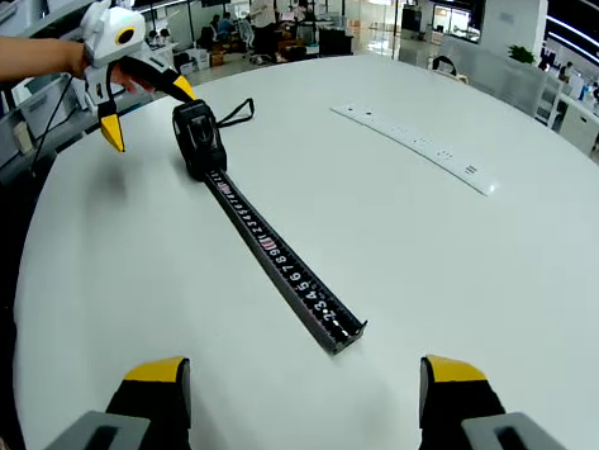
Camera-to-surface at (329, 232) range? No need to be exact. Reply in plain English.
Its depth is about 0.23 metres.

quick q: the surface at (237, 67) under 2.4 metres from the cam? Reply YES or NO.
NO

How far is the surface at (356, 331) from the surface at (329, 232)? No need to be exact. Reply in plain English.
Estimated: 0.10 metres.

